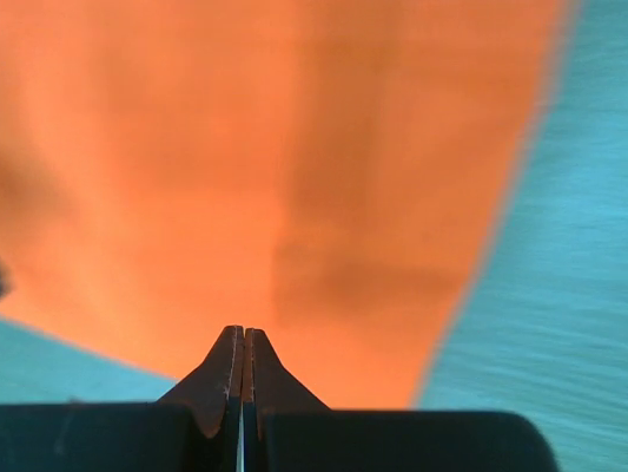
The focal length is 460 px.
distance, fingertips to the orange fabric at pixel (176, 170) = 8.5 cm
